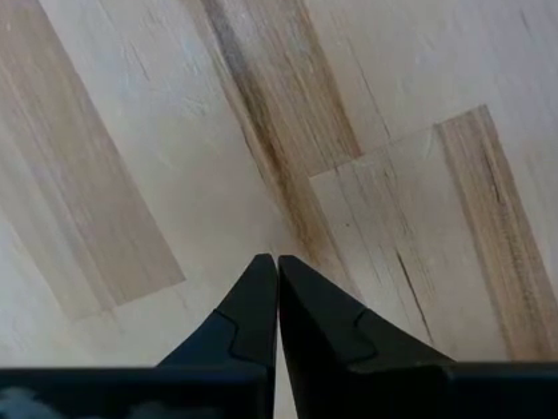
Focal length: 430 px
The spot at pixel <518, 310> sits 11.5 cm from the camera.
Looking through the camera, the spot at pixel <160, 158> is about 11.5 cm away.
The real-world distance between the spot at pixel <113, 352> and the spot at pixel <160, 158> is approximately 6.6 cm.
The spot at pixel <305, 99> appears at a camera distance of 10.6 cm.
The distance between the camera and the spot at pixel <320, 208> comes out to 11.3 cm.
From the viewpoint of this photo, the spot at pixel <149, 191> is 11.8 cm away.
